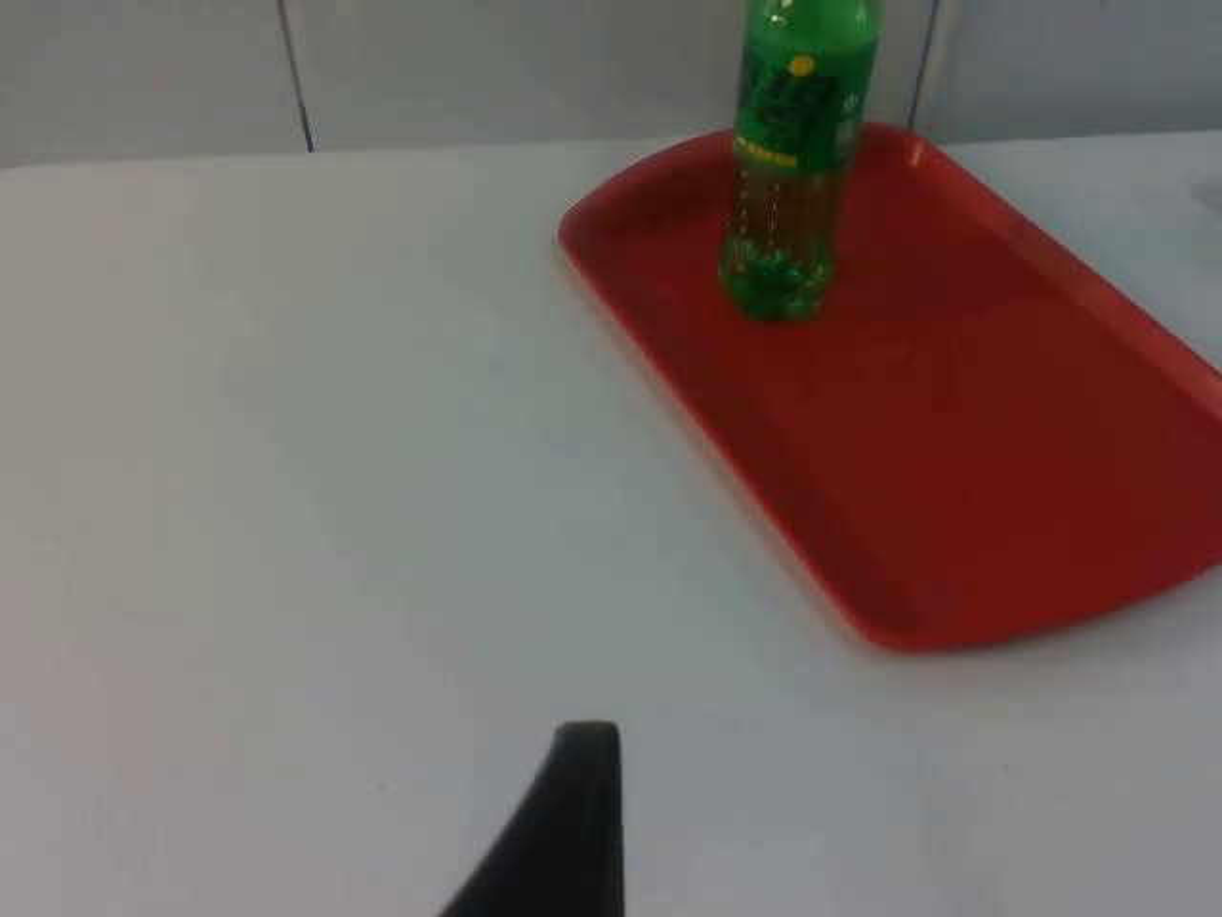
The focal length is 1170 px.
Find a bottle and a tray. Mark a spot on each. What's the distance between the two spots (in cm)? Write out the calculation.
Bottle: pixel (808, 56), depth ≈ 52.1 cm
Tray: pixel (982, 447), depth ≈ 57.3 cm
Gap across the image ≈ 19.5 cm
Depth gap = 57.3 - 52.1 = 5.2 cm
Total distance = √(gap across the image² + depth gap²) = √(19.5² + 5.2²) = 20.2 cm
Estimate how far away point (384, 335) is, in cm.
62.5
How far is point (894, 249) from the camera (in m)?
0.68
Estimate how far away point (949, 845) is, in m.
0.43
